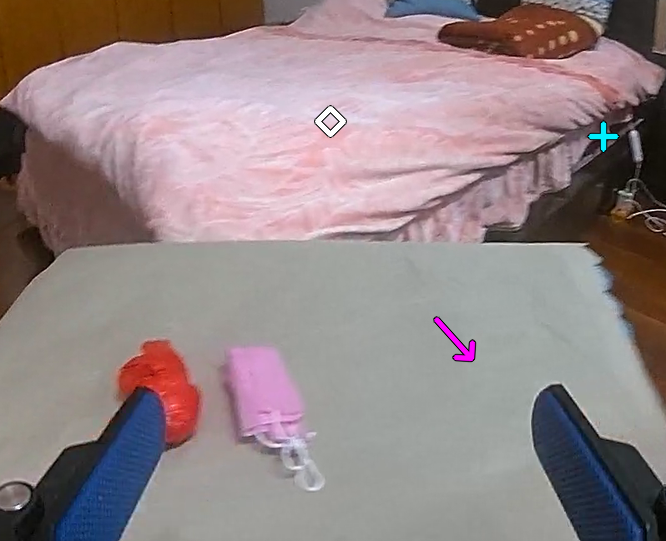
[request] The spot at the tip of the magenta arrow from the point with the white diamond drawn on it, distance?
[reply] 555 millimeters
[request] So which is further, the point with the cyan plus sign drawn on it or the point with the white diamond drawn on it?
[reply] the point with the cyan plus sign drawn on it
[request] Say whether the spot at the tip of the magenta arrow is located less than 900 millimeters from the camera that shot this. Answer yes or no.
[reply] yes
